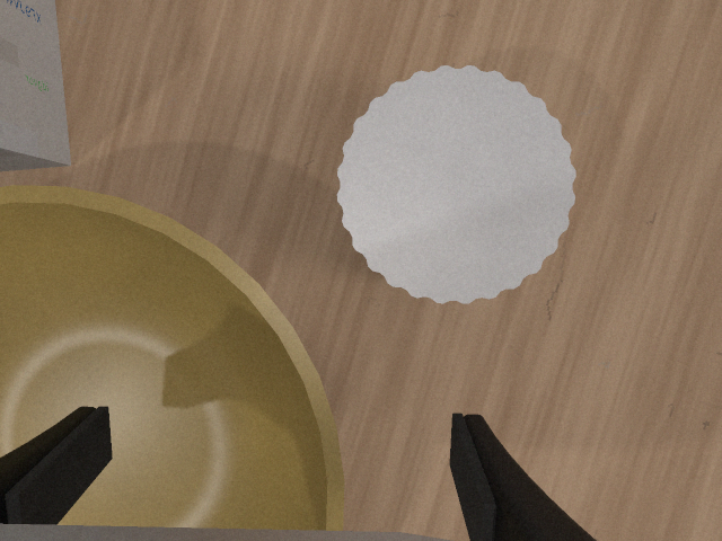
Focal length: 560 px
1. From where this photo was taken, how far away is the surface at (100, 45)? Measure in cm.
12.7
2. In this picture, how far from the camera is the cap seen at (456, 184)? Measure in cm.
10.0
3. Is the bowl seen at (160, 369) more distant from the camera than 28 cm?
no
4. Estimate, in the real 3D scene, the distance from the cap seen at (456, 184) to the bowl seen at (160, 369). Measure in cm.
7.7
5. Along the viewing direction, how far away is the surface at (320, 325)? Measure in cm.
12.8
